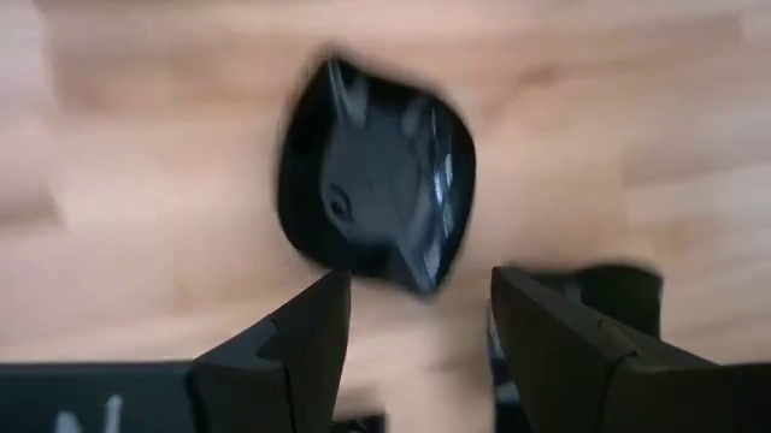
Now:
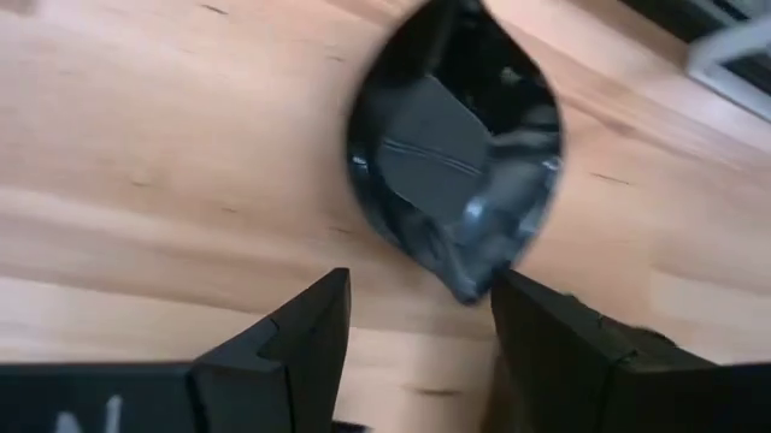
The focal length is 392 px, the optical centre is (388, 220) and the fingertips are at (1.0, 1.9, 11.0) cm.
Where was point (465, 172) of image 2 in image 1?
[400, 195]
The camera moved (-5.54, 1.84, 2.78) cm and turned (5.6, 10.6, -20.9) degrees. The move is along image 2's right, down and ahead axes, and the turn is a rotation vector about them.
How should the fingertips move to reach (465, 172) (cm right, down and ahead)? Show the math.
Same point in image 1: (400, 195)
Lens distortion: small
Without the rotation = (400, 195) rotated by (-5.6, -10.6, 20.9) degrees = (330, 225)
Disparity in x = 330 - 465 = -135 px
Pixels from centre = 330 - 388 = -58 px
Depth = (focal length × move right - pixels from centre × move ahead) / disparity = (392 × (-5.54) - (-58) × 2.78) / (-135) = (-2171.68 - (-161.24)) / (-135) = -2010.44 / (-135) = 14.9 cm
Right of the camera = (x - centre x) × depth / focal length = (465 - 388) × 14.9 / 392 = 2.9 cm
Down from the camera = (y - centre y) × depth / focal length = (172 - 220) × 14.9 / 392 = -1.8 cm
Offset = (right, down, depth) - fingertips = (2.9, -1.8, 14.9) - (1.0, 1.9, 11.0) = (1.9, -3.7, 3.9) cm
Would the fingertips close on that exact spot? no
